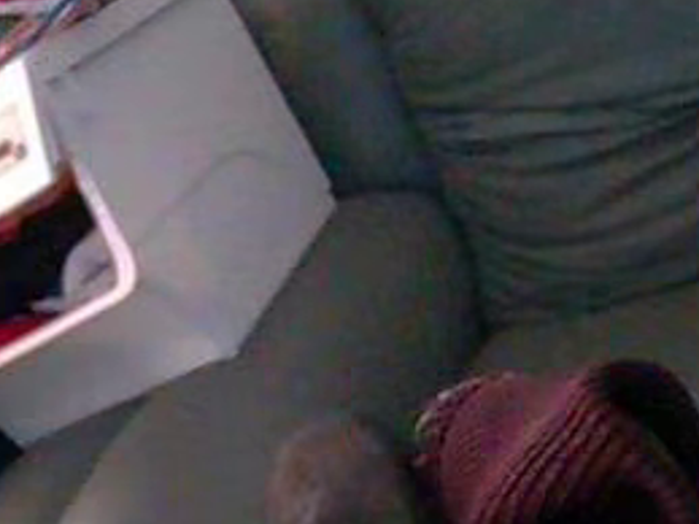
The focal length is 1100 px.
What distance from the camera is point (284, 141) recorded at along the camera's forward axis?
3.611 ft

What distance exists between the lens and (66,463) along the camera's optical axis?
0.936 metres

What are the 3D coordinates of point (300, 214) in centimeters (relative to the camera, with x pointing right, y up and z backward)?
(-4.7, 4.5, -108.8)

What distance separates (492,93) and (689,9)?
188mm

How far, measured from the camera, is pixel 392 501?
70 mm

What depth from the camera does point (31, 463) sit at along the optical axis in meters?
0.975

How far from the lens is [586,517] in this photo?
0.066 m

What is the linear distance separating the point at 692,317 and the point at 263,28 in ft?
1.820

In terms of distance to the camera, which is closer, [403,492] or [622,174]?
[403,492]

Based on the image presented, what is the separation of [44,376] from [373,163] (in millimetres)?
413

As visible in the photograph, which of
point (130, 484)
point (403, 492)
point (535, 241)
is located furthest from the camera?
point (535, 241)

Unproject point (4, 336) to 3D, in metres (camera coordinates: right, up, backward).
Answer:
(-0.299, -0.065, -0.947)

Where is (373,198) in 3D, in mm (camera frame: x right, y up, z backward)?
(26, 64, -1154)

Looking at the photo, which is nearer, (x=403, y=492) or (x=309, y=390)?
(x=403, y=492)

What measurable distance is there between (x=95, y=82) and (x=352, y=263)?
296mm

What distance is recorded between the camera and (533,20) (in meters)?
1.007

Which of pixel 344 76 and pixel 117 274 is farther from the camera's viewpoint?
pixel 344 76

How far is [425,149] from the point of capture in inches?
44.85

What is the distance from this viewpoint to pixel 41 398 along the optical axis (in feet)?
3.239

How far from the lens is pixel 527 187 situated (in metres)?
1.035

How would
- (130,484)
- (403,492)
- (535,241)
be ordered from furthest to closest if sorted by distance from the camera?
(535,241), (130,484), (403,492)

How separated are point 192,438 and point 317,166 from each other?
39.4cm

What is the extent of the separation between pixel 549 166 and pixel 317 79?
282 millimetres
